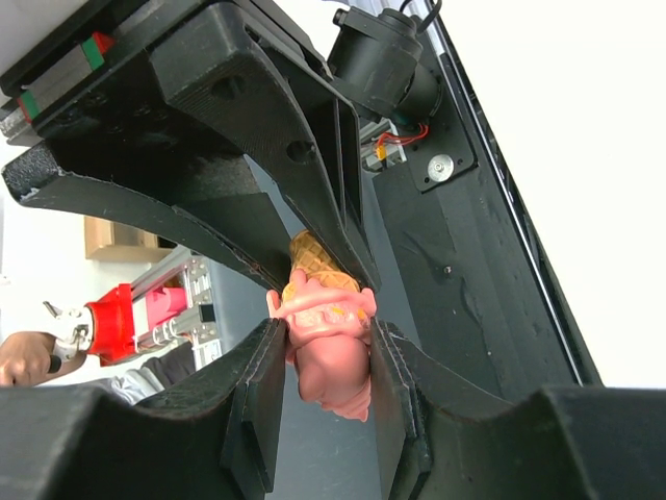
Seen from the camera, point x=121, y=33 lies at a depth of 90 millimeters.
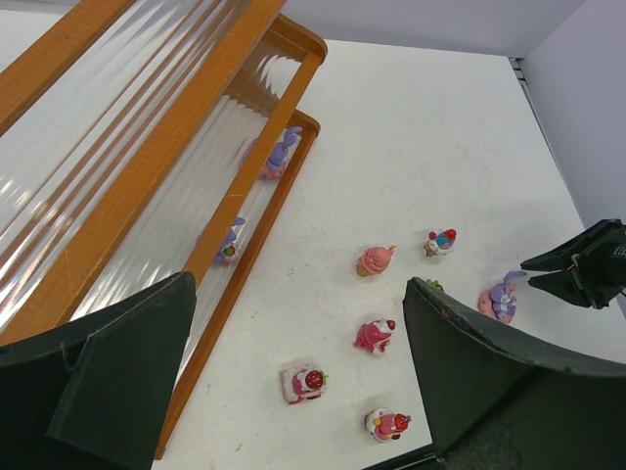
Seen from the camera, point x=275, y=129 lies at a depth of 428 millimeters.
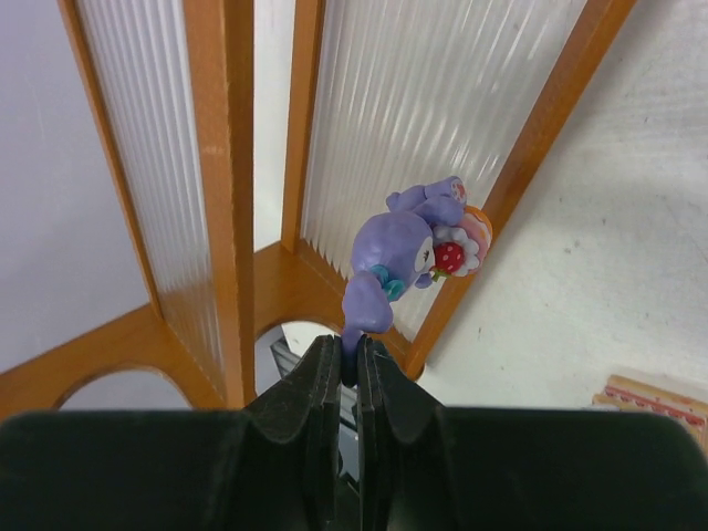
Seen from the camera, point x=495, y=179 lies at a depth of 245 millimeters.
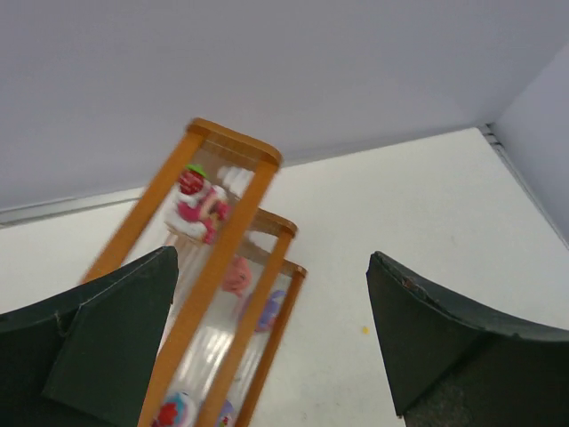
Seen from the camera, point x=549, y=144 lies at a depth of 758 millimeters.
